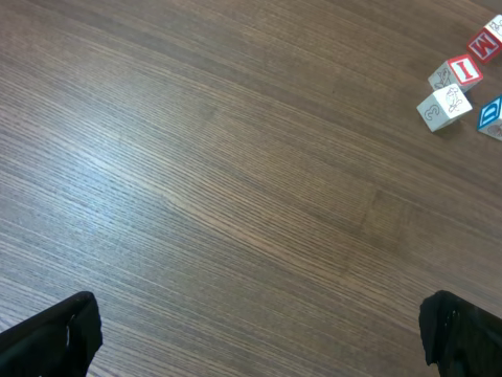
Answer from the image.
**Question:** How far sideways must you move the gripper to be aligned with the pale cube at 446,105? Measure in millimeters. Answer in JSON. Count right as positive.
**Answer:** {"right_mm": 166}

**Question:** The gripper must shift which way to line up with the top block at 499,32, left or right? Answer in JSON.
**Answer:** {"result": "right"}

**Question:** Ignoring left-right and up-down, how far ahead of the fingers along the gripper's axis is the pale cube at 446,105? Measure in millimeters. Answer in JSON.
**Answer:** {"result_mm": 245}

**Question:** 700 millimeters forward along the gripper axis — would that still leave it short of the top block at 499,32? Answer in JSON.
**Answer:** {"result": false}

